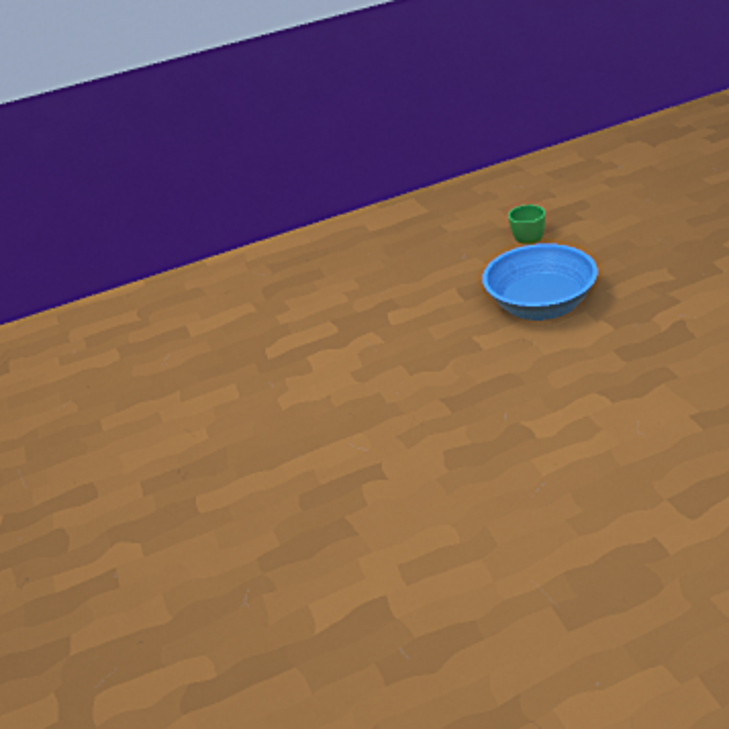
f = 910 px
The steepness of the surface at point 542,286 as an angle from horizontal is 0°.
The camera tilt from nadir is 54°.
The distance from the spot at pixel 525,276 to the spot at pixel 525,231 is 0.078 m.
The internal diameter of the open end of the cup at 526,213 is 0.041 m.
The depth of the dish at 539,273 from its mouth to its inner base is 0.028 m.
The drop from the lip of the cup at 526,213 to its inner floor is 0.026 m.
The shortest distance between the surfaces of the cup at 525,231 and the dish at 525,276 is 0.052 m.
